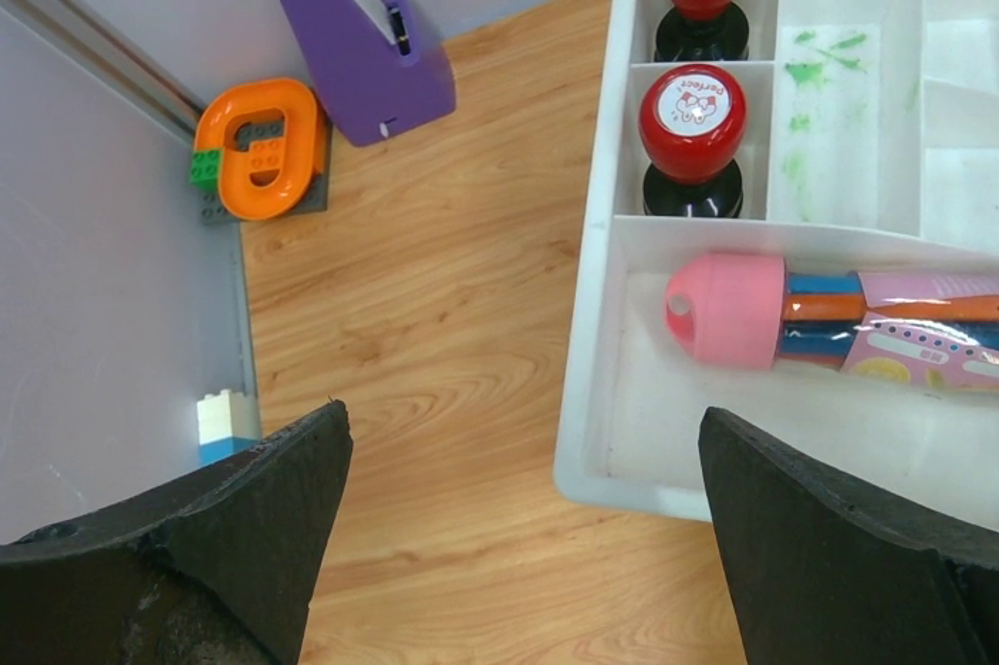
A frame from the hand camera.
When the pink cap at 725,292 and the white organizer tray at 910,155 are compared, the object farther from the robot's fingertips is the white organizer tray.
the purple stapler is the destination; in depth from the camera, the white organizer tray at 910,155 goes farther
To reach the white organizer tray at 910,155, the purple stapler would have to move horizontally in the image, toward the right.
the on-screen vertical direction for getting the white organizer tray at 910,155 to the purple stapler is up
